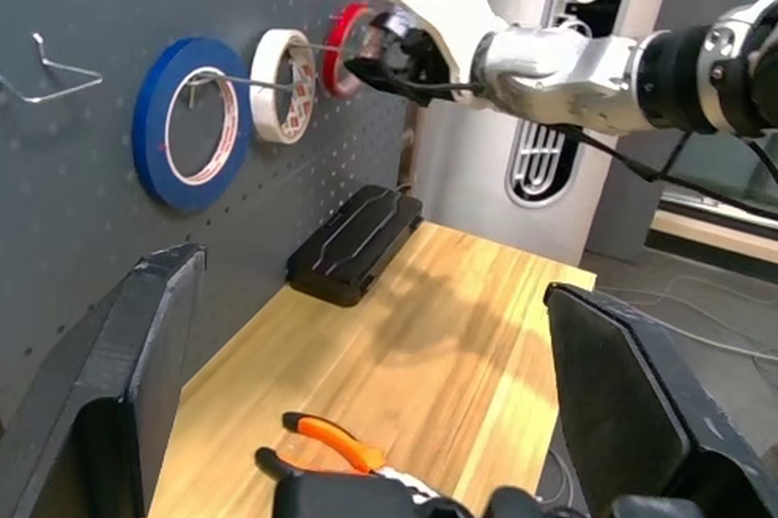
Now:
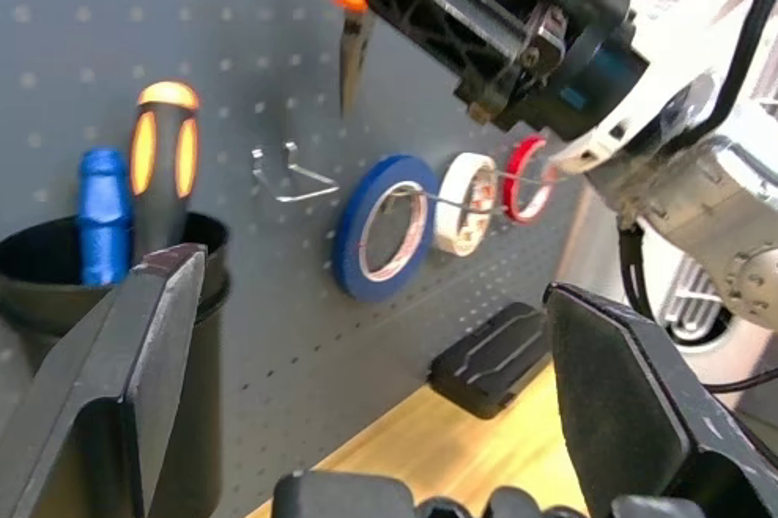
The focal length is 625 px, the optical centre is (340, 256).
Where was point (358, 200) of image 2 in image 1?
[148, 95]
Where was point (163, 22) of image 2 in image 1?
out of view
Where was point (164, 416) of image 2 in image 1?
on the gripper
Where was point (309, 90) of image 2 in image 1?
out of view
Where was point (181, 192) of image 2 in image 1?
out of view
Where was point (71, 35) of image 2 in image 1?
out of view
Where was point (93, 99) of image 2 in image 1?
out of view
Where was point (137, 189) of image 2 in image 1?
out of view
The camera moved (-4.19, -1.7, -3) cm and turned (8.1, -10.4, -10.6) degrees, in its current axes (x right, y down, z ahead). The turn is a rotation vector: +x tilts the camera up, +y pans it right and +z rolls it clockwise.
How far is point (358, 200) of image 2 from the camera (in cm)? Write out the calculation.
In image 1: (148, 95)
Lens distortion: small
With the camera's turn undone = (148, 95) rotated by (-8.1, 10.4, 10.6) degrees = (293, 170)
Disparity in x = 293 - 358 = -65 px
Pixels from centre = 293 - 340 = -47 px
Depth = (focal length * move right - pixels from centre * move ahead) / disparity = (625 * (-4.19) - (-47) * (-3)) / (-65) = (-2618.75 - 141) / (-65) = -2759.75 / (-65) = 42.5 cm
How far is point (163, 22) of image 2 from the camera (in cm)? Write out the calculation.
In image 1: out of view, so can't triangulate
Estimated depth ≈ 28.7 cm
